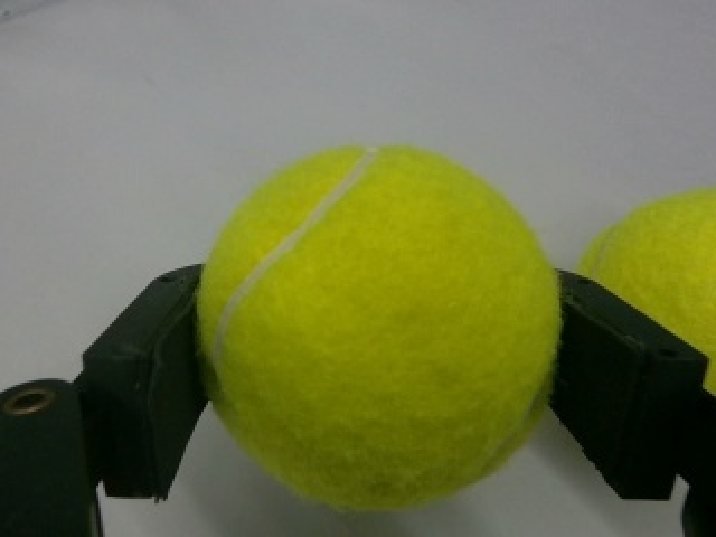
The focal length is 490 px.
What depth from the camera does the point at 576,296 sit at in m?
0.088

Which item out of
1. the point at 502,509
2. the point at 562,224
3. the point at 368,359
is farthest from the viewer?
the point at 562,224

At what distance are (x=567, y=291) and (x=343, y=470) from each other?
0.169 ft

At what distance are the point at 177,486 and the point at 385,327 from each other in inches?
3.79

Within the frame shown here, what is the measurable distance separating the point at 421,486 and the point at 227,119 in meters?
0.167

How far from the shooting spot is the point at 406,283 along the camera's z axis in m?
0.068

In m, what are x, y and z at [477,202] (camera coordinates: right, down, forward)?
(0.018, -0.010, 0.076)

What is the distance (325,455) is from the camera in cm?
7.0

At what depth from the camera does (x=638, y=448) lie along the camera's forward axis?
7.3 cm

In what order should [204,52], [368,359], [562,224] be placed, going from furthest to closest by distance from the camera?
[204,52], [562,224], [368,359]

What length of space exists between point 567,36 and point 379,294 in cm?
23.4

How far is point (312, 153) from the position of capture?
192 mm

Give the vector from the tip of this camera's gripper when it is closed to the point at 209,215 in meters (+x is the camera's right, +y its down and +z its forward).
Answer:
(-0.056, -0.025, 0.060)

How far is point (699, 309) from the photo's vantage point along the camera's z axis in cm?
10.9

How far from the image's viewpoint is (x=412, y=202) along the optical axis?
0.235 ft

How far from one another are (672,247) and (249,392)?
0.101 m

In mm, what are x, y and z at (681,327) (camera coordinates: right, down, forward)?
(70, 13, 110)

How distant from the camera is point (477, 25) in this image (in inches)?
9.50

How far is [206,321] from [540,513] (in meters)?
0.113

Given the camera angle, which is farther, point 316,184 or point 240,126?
point 240,126

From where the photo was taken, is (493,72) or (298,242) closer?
(298,242)

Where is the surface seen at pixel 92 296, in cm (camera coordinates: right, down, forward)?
(-8.6, 0.9, 15.3)

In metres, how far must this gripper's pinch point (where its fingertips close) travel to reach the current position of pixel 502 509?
0.075

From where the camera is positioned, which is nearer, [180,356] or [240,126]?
[180,356]

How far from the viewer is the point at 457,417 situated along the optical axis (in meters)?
0.070

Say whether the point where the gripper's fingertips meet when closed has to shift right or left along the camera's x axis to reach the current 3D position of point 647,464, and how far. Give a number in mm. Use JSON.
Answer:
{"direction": "right", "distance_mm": 40}

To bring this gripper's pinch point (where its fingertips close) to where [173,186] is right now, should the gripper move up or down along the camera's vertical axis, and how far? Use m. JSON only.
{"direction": "up", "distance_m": 0.037}
